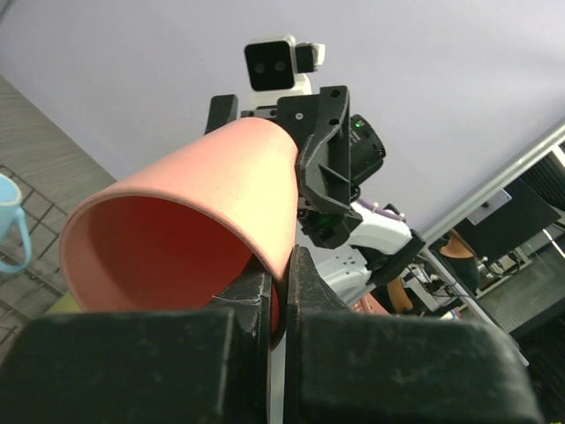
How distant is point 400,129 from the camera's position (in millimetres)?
757

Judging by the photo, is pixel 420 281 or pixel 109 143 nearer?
pixel 109 143

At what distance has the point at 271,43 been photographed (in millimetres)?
288

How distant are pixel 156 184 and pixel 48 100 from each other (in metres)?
0.86

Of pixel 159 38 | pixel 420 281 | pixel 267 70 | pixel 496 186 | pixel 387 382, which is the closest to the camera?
pixel 387 382

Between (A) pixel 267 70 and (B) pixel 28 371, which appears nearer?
(B) pixel 28 371

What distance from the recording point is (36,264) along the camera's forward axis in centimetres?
47.4

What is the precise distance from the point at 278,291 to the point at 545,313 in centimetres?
472.9

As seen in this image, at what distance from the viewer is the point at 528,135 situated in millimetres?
747

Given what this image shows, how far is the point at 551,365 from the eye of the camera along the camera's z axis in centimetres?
351.8

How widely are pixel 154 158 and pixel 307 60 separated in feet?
1.95

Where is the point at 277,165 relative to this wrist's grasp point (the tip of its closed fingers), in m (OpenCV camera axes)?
(0.000, -0.040, 0.018)

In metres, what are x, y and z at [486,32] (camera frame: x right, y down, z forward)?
(0.412, -0.365, 0.689)

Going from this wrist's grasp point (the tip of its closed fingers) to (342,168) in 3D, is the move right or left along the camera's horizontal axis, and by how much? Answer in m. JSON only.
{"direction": "right", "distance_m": 0.048}

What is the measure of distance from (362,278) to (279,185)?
47.7 cm

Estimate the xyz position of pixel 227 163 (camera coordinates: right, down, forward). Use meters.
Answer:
(-0.021, -0.019, 0.133)

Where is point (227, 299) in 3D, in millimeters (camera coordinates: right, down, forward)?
(-14, 22, 88)

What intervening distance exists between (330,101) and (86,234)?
0.20 metres

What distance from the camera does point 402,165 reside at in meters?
0.78

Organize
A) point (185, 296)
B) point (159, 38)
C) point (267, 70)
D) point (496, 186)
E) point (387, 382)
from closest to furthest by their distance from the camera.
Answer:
1. point (387, 382)
2. point (185, 296)
3. point (267, 70)
4. point (159, 38)
5. point (496, 186)

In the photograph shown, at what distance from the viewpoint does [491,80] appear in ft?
2.35

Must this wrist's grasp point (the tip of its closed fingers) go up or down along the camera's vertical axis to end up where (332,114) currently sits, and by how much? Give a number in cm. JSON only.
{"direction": "up", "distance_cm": 8.9}

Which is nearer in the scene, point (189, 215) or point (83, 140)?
point (189, 215)

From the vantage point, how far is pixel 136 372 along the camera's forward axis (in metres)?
0.03

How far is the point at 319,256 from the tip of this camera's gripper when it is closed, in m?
0.72

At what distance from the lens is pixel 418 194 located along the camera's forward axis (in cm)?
80.2

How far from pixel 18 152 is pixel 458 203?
897 millimetres
